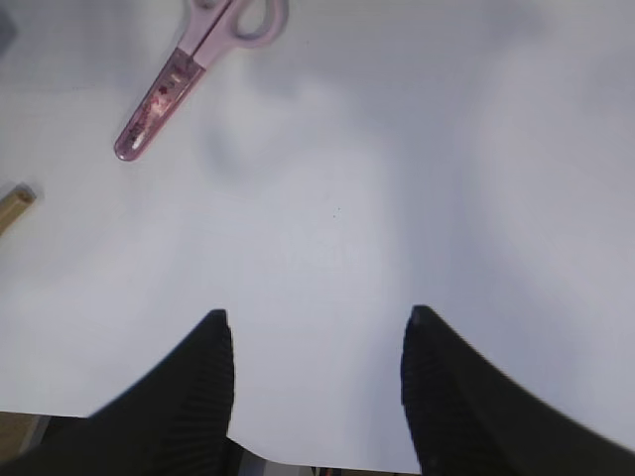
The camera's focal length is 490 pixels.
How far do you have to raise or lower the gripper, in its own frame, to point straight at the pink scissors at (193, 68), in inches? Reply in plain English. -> The up/down move of the end effector in its own frame that lines it up with the pink scissors at (193, 68) is 1.5 inches up.
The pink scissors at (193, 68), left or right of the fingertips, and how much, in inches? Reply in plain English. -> Measured sideways from the fingers, the position of the pink scissors at (193, 68) is 2.3 inches to the left.
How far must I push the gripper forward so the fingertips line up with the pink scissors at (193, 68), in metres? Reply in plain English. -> Projected onto the approach axis, the distance from the fingertips to the pink scissors at (193, 68) comes to 0.167 metres.
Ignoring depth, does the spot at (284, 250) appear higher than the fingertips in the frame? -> Yes.
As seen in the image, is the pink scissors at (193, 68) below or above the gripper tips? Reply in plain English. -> In the image, the pink scissors at (193, 68) is above the gripper tips.
